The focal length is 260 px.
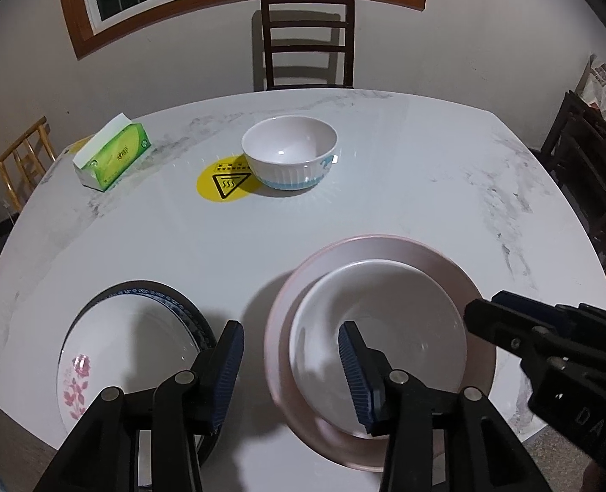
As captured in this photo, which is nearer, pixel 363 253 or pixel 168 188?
pixel 363 253

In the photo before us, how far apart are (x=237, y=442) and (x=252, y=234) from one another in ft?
0.697

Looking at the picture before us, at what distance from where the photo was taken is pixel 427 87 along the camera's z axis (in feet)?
3.418

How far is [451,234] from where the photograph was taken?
28.6 centimetres

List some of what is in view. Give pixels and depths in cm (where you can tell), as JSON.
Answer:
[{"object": "dark chair", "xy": [307, 41], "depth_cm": 85.2}, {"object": "blue band", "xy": [292, 186]}, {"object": "green tissue box", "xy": [117, 155], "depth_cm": 34.4}, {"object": "marble bench", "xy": [419, 185], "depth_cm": 33.4}, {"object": "dark blue-rimmed plate", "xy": [182, 303], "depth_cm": 20.5}, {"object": "rose-patterned plate", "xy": [123, 346], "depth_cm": 19.6}]

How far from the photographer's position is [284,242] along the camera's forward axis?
27.9 centimetres

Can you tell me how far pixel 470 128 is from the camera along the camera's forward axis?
1.517 feet

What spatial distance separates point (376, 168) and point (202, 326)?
11.94 inches

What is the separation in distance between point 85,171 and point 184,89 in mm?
842

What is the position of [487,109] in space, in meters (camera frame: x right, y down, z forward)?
(1.117, -0.840, 1.120)

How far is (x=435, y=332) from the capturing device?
0.528 ft

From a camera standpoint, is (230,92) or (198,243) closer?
(198,243)

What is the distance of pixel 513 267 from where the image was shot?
257 millimetres

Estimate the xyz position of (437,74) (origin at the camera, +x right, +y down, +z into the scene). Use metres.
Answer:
(0.685, -0.875, 0.977)

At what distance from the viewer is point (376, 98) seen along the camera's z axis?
0.511 metres

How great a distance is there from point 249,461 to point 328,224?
252mm

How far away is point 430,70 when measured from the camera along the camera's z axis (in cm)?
96.3

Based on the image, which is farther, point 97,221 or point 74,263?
point 97,221
